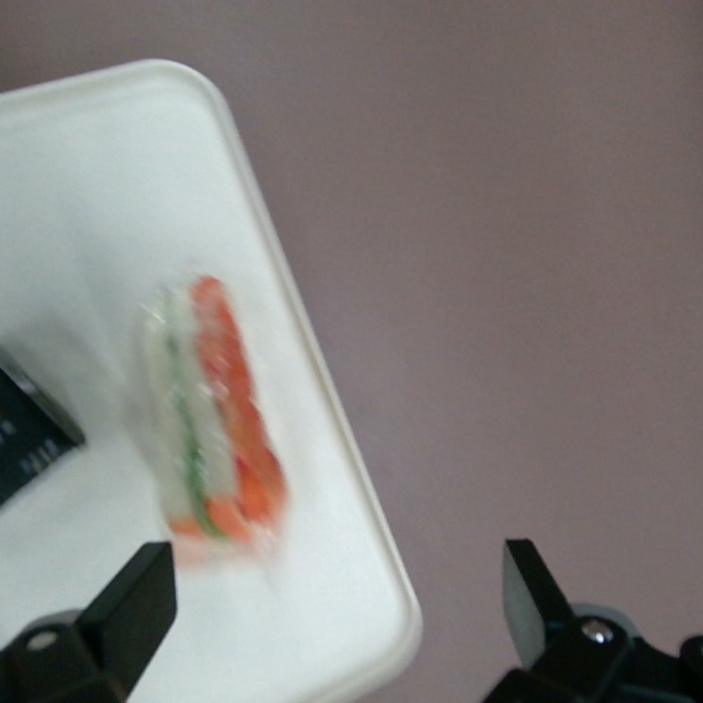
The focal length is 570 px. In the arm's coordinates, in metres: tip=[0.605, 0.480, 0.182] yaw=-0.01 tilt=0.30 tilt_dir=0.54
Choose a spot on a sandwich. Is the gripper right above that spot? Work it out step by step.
Sandwich: at (211, 418)
Where the gripper would land: (287, 451)
Error right in the picture ≈ -0.041 m
Error up in the picture ≈ 0.024 m
Picture right, in the arm's axes = (cos(yaw), sin(yaw)) = (cos(-0.01), sin(-0.01)) = (1.000, -0.010)
Picture up, in the arm's axes = (-sin(yaw), cos(yaw)) = (0.010, 1.000)
Move = error right × picture right + error up × picture up = -0.041 × (1.000, -0.010) + 0.024 × (0.010, 1.000) = (-0.041, 0.024) m
New position = tip + move = (0.605, 0.480) + (-0.041, 0.024) = (0.564, 0.504) m
Length of the move = √((-0.041)² + 0.024²) = 0.048 m
Lined up (within 0.02 m)? 0.048 ≥ 0.02, so no
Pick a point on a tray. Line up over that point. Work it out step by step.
Tray: at (81, 189)
Where the gripper would land: (287, 451)
Error right in the picture ≈ -0.110 m
Error up in the picture ≈ 0.149 m
Picture right, in the arm's axes = (cos(yaw), sin(yaw)) = (cos(-0.01), sin(-0.01)) = (1.000, -0.010)
Picture up, in the arm's axes = (-sin(yaw), cos(yaw)) = (0.010, 1.000)
Move = error right × picture right + error up × picture up = -0.110 × (1.000, -0.010) + 0.149 × (0.010, 1.000) = (-0.109, 0.150) m
New position = tip + move = (0.605, 0.480) + (-0.109, 0.150) = (0.496, 0.630) m
Length of the move = √((-0.109)² + 0.150²) = 0.185 m
Already lined up (within 0.02 m)? 0.185 ≥ 0.02, so no
